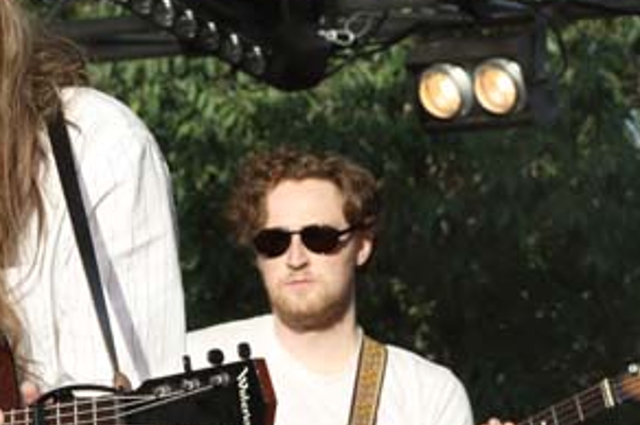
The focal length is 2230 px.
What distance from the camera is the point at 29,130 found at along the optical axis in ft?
9.62

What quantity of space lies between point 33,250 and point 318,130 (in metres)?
10.2

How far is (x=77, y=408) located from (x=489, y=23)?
6.52m

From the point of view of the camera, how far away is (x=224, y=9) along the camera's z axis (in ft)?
28.6

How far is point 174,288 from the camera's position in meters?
2.87

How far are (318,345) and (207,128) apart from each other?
7.44m

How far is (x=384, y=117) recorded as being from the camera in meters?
13.3

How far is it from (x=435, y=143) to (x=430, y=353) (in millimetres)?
1592

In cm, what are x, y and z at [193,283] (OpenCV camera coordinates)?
(-78, 44, 1373)

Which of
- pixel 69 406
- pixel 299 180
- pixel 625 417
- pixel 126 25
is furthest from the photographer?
pixel 625 417

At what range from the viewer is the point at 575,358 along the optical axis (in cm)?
1513

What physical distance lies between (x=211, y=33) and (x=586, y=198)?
5.97 meters

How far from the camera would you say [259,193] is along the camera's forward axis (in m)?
5.72

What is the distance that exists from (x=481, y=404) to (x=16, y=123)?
453 inches

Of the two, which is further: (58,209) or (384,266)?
(384,266)

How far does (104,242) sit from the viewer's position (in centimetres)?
281

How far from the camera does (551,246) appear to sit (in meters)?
15.0

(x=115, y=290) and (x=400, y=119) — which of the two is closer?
(x=115, y=290)

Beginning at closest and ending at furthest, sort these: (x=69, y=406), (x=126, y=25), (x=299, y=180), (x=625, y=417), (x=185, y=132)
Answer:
(x=69, y=406)
(x=299, y=180)
(x=126, y=25)
(x=185, y=132)
(x=625, y=417)

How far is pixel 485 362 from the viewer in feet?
48.2

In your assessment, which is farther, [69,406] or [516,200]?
[516,200]

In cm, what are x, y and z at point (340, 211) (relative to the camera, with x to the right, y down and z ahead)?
(5, 0, 561)

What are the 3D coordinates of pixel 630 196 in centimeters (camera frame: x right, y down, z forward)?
(201, -11, 1456)
